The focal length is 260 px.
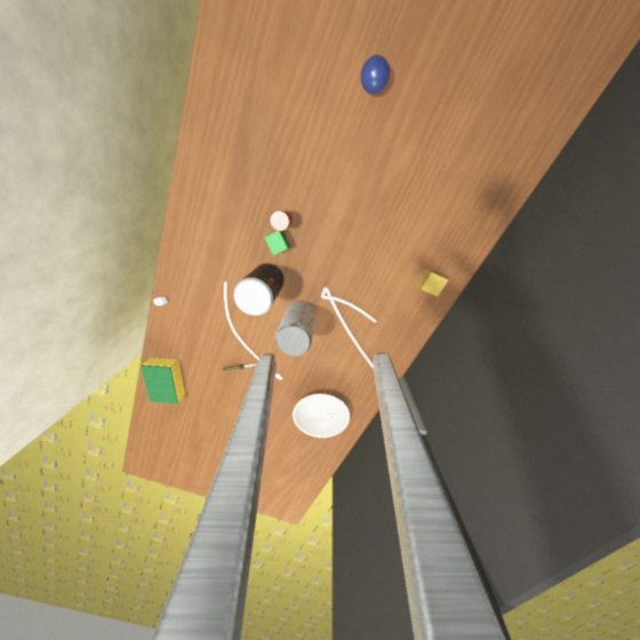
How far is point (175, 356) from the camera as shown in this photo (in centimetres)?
63.0

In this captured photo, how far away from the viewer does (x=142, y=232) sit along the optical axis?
35.90 inches

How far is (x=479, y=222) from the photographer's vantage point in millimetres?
479

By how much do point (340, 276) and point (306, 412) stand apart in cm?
36.9

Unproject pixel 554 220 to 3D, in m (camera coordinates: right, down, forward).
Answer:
(0.501, -0.213, 0.555)

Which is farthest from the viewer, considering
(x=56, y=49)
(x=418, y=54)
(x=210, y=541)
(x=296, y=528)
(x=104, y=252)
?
(x=296, y=528)

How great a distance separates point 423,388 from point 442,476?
24.0cm

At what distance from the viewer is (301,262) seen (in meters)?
0.524

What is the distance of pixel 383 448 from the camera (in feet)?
2.728

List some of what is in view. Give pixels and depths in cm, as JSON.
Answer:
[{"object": "block", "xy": [278, 241], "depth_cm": 47.1}, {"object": "cylinder", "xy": [281, 220], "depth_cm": 44.2}, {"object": "ball", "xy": [375, 74], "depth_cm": 36.8}, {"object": "can", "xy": [258, 289], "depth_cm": 42.3}]

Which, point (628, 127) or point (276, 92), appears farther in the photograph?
point (628, 127)

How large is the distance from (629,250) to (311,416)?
68.0cm

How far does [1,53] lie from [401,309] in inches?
31.57

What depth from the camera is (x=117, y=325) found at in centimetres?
98.6

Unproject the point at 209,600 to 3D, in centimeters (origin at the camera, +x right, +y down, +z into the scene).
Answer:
(-2.9, 7.5, 6.9)

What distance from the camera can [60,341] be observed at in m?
0.754

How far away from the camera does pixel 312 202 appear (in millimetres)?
478

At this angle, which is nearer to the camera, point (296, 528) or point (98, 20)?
point (98, 20)
